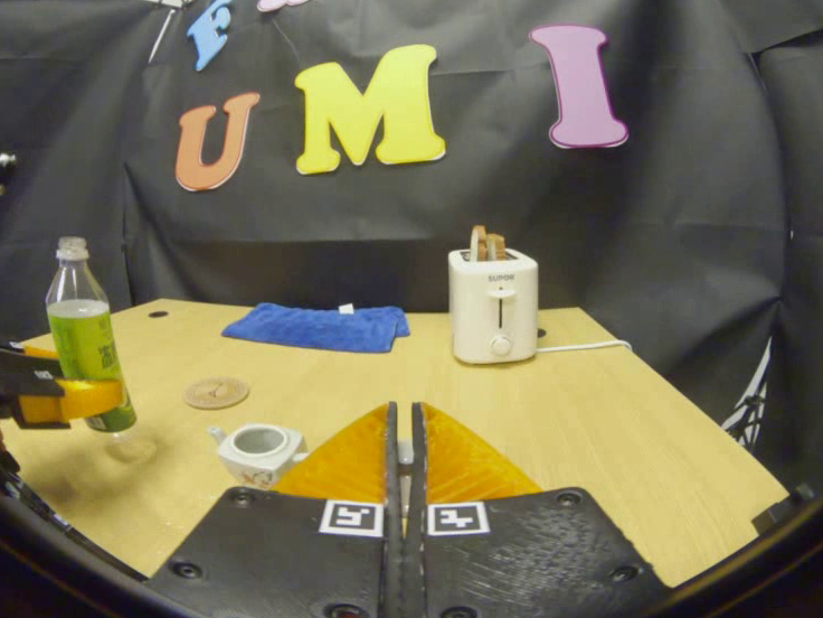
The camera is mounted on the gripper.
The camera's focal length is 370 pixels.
the white toaster at (492,303) measured width: 12.9 centimeters
more distant: the folded blue cloth at (318,327) or the worktop at (586,419): The folded blue cloth
range the round coaster at (216,391) to the white toaster at (492,303): 40.6 centimeters
